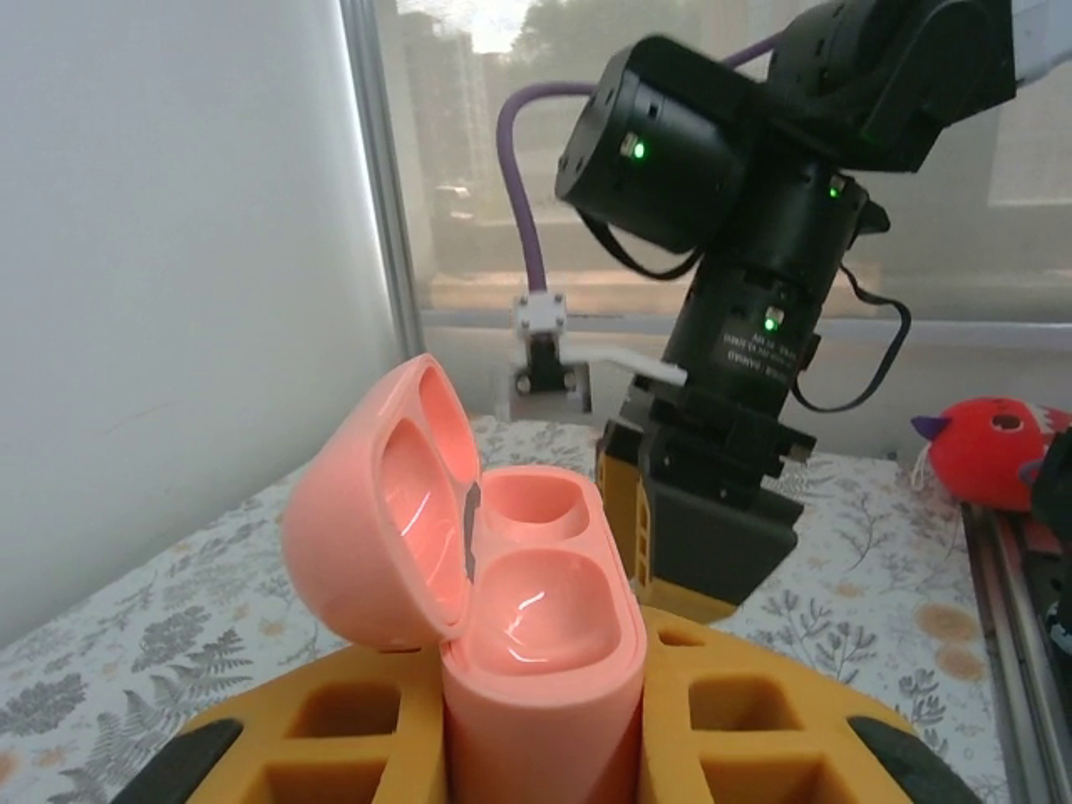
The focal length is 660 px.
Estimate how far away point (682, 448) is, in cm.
24.7
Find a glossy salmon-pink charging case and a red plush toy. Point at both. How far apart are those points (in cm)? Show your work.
Glossy salmon-pink charging case: at (526, 603), depth ≈ 7.4 cm
Red plush toy: at (989, 444), depth ≈ 55.2 cm
Offset across the image ≈ 39.0 cm
Depth offset = 55.2 - 7.4 = 47.8 cm
Total distance = √(offset across the image² + depth offset²) = √(39.0² + 47.8²) = 61.7 cm
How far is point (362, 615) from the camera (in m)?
0.066
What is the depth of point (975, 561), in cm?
52.4
